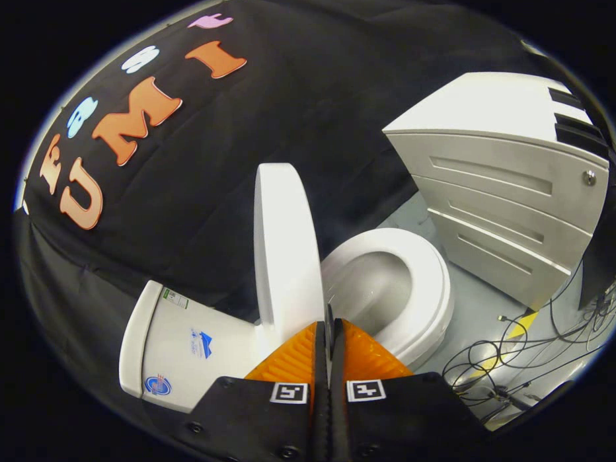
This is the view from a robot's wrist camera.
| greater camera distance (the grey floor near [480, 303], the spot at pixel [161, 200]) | the spot at pixel [161, 200] |
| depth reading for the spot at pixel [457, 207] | 33.3 centimetres |
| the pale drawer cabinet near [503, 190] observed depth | 20.0 centimetres |
